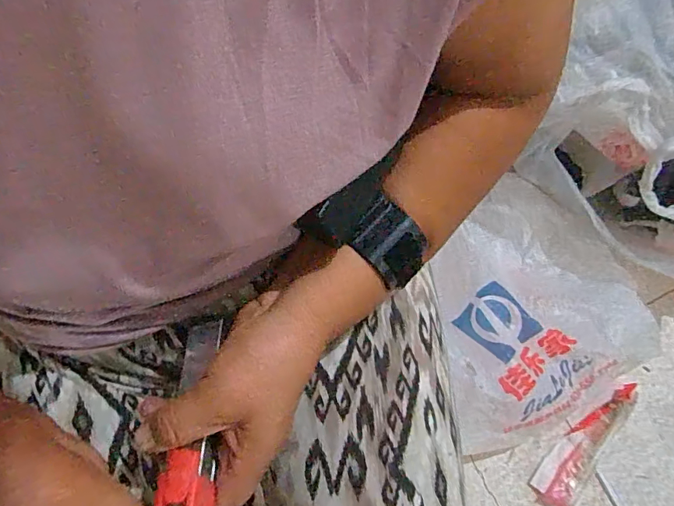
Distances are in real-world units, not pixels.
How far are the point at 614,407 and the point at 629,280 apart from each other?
0.203m

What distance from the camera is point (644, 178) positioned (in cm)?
65.1

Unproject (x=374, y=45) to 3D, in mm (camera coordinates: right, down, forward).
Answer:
(15, -85, 199)

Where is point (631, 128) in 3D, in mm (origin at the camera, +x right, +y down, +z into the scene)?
(405, -171, 672)

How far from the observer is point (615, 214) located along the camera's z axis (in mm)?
856

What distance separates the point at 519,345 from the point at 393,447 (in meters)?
0.453

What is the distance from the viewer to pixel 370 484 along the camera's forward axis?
290mm

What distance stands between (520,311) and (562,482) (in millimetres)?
266

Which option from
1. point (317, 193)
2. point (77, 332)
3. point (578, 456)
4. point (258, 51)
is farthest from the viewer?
point (578, 456)

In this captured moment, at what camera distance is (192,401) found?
24.5cm

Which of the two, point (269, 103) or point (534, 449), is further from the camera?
point (534, 449)

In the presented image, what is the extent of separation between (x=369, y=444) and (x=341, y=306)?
0.319 feet

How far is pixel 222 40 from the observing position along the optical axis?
0.553 feet

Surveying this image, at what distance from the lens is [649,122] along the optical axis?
2.144 feet

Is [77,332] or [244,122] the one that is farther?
[77,332]

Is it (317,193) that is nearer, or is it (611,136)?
(317,193)

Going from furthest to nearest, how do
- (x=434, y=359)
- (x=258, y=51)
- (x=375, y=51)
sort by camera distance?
1. (x=434, y=359)
2. (x=375, y=51)
3. (x=258, y=51)

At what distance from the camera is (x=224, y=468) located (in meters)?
0.265

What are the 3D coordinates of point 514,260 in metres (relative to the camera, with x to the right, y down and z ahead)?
(0.294, 0.012, 0.799)

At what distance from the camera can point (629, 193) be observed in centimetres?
79.6

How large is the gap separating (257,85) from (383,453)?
0.230 m

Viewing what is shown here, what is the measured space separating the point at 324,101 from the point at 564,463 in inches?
29.08

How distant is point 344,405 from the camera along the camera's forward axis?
31.3 centimetres
